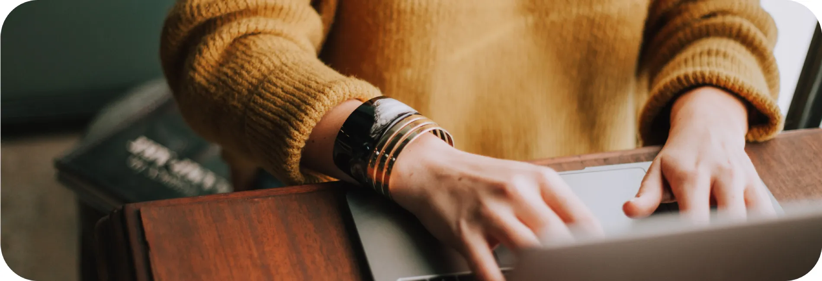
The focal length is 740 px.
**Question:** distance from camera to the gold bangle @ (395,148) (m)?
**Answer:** That's 0.521 m.

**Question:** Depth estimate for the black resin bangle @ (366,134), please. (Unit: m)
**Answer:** 0.526 m.

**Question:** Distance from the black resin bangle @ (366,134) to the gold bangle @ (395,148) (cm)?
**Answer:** Straight line: 2.4 cm.

